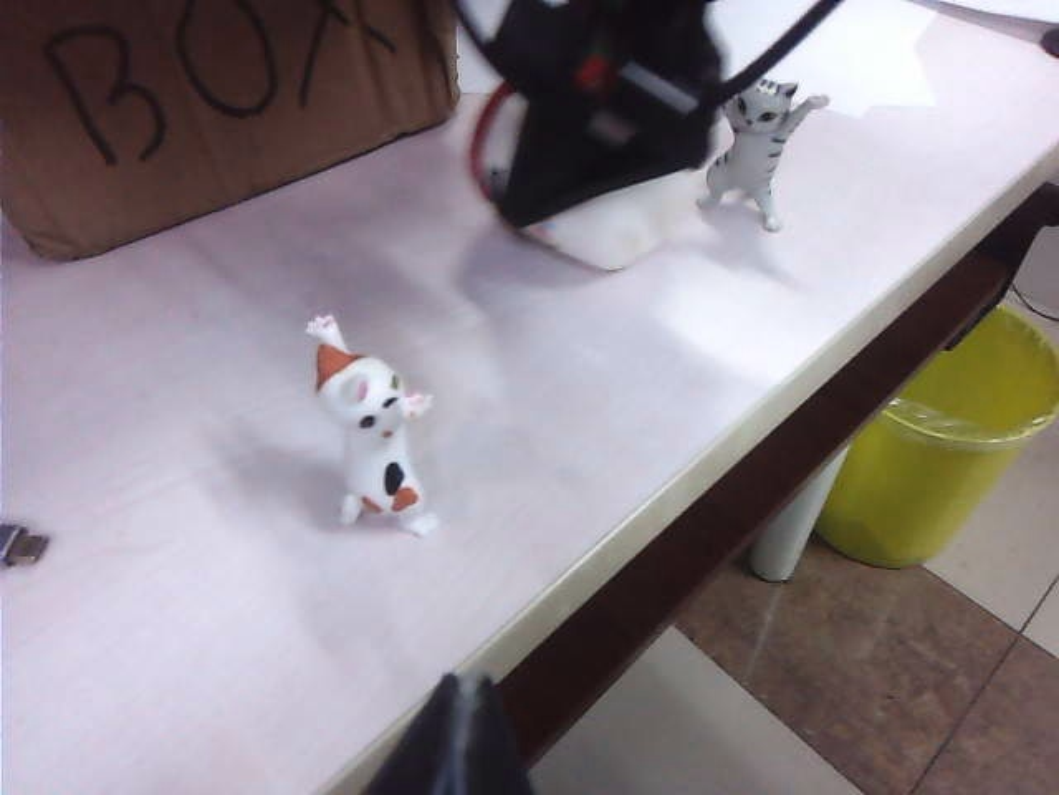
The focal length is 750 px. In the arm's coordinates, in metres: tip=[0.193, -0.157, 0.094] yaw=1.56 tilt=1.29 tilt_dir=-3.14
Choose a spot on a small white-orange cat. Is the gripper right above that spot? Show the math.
Small white-orange cat: at (373, 431)
Going straight down, the gripper lands: below the picture
Gap right in the picture ≈ -0.035 m
Gap up in the picture ≈ 0.082 m
Picture right, in the arm's axes = (cos(yaw), sin(yaw)) = (cos(1.56), sin(1.56)) = (0.011, 1.000)
Picture up, in the arm's axes = (-sin(yaw), cos(yaw)) = (-1.000, 0.011)
Move = gap right · picture right + gap up · picture up = -0.035 · (0.011, 1.000) + 0.082 · (-1.000, 0.011) = (-0.082, -0.034) m
New position = tip + move = (0.193, -0.157) + (-0.082, -0.034) = (0.111, -0.191) m
Length of the move = √((-0.082)² + (-0.034)²) = 0.089 m
Lined up (within 0.02 m)? 0.089 ≥ 0.02, so no
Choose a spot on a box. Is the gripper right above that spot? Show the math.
Box: at (201, 100)
Going straight down, the gripper lands: below the picture
Gap right in the picture ≈ -0.124 m
Gap up in the picture ≈ 0.238 m
Picture right, in the arm's axes = (cos(yaw), sin(yaw)) = (cos(1.56), sin(1.56)) = (0.011, 1.000)
Picture up, in the arm's axes = (-sin(yaw), cos(yaw)) = (-1.000, 0.011)
Move = gap right · picture right + gap up · picture up = -0.124 · (0.011, 1.000) + 0.238 · (-1.000, 0.011) = (-0.239, -0.121) m
New position = tip + move = (0.193, -0.157) + (-0.239, -0.121) = (-0.046, -0.278) m
Length of the move = √((-0.239)² + (-0.121)²) = 0.268 m
Lined up (within 0.02 m)? 0.268 ≥ 0.02, so no
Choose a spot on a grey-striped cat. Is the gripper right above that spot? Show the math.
Grey-striped cat: at (757, 139)
Going straight down, the gripper lands: below the picture
Gap right in the picture ≈ 0.082 m
Gap up in the picture ≈ 0.220 m
Picture right, in the arm's axes = (cos(yaw), sin(yaw)) = (cos(1.56), sin(1.56)) = (0.011, 1.000)
Picture up, in the arm's axes = (-sin(yaw), cos(yaw)) = (-1.000, 0.011)
Move = gap right · picture right + gap up · picture up = 0.082 · (0.011, 1.000) + 0.220 · (-1.000, 0.011) = (-0.219, 0.084) m
New position = tip + move = (0.193, -0.157) + (-0.219, 0.084) = (-0.026, -0.073) m
Length of the move = √((-0.219)² + 0.084²) = 0.235 m
Lined up (within 0.02 m)? 0.235 ≥ 0.02, so no
